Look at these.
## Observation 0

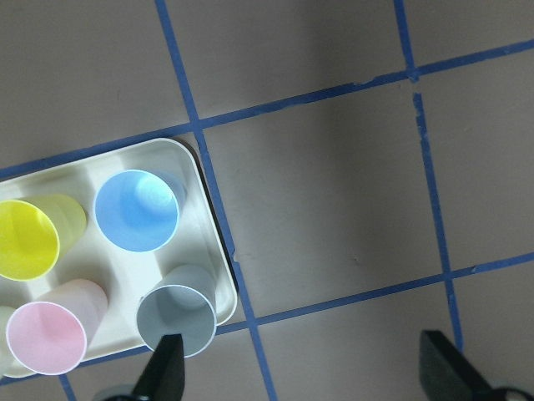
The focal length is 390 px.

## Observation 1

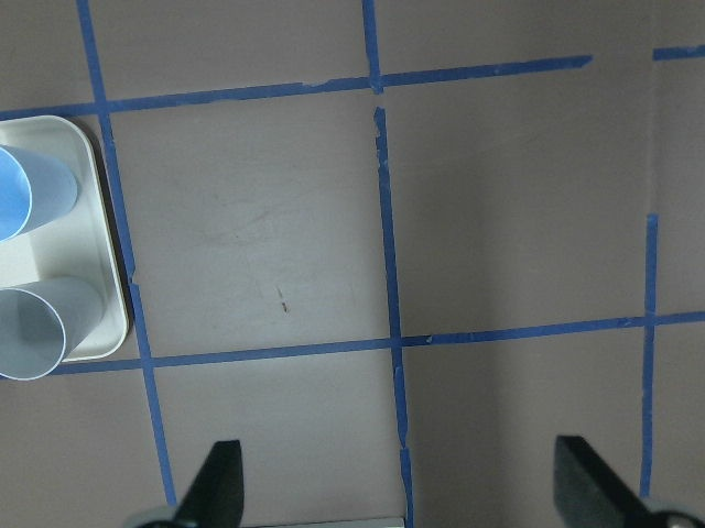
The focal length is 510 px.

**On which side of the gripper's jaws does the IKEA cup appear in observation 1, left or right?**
Left.

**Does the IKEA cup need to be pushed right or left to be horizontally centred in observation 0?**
Right.

